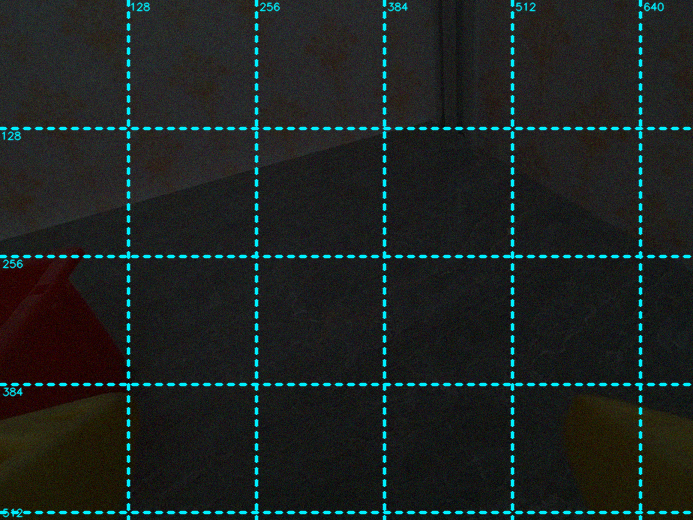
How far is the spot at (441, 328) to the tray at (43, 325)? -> Around 19.3 cm
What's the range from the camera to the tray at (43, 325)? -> Around 18.1 cm
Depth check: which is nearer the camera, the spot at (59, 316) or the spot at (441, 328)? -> The spot at (59, 316)
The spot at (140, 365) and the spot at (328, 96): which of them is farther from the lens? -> The spot at (328, 96)
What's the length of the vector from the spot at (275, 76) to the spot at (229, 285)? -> Around 26.0 cm
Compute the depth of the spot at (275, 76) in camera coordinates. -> Around 45.0 cm
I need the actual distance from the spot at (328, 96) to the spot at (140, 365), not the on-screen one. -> Around 35.1 cm
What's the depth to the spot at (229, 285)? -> Around 30.1 cm
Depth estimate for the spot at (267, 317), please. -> Around 26.7 cm
